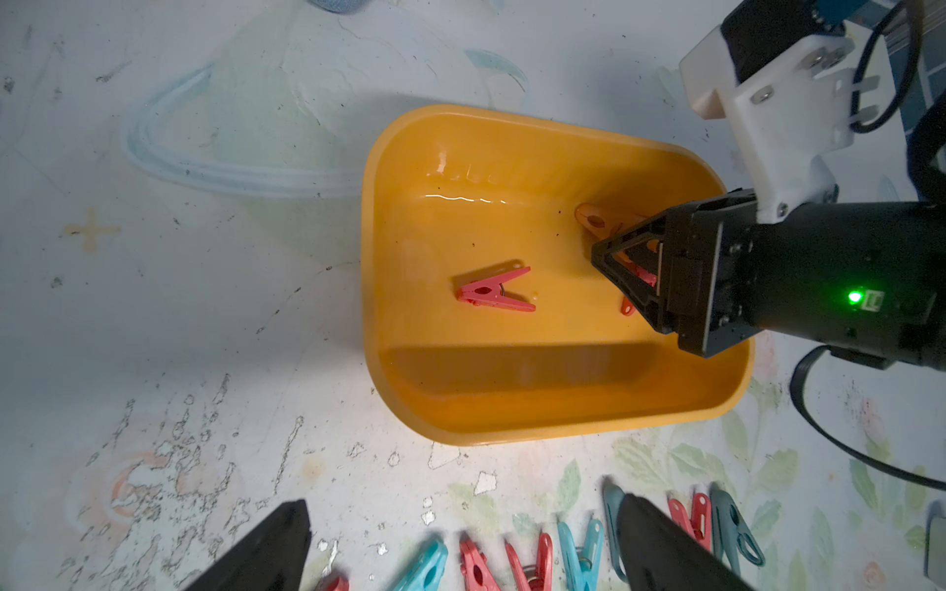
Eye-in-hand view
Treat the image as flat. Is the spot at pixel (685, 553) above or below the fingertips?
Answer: The spot at pixel (685, 553) appears below the fingertips in the image.
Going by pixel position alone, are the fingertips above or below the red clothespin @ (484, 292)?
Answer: The fingertips appear below the red clothespin @ (484, 292) in the picture.
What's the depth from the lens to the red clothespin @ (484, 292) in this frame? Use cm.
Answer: Relative to the camera, the red clothespin @ (484, 292) sits at a depth of 23.1 centimeters.
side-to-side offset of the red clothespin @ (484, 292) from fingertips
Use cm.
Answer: The lateral shift required before the jaws line up with the red clothespin @ (484, 292) is 1.5 centimeters to the right.
